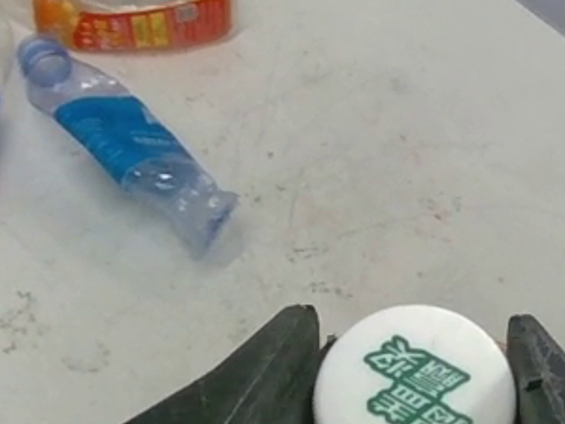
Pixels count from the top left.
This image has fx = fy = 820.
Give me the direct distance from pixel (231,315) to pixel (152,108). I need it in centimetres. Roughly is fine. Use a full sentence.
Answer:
The segment joining pixel (231,315) and pixel (152,108) has a length of 17 cm.
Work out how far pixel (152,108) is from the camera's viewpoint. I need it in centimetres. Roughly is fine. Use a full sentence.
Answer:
The estimated depth of pixel (152,108) from the camera is 62 cm.
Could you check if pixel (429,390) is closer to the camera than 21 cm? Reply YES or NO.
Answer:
YES
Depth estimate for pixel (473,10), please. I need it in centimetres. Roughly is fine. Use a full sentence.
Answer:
Looking through the camera, pixel (473,10) is about 74 cm away.
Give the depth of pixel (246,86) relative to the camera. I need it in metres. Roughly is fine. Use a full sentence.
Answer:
Along the camera's viewing axis, pixel (246,86) is 0.65 m out.
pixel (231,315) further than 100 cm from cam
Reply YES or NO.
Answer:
NO
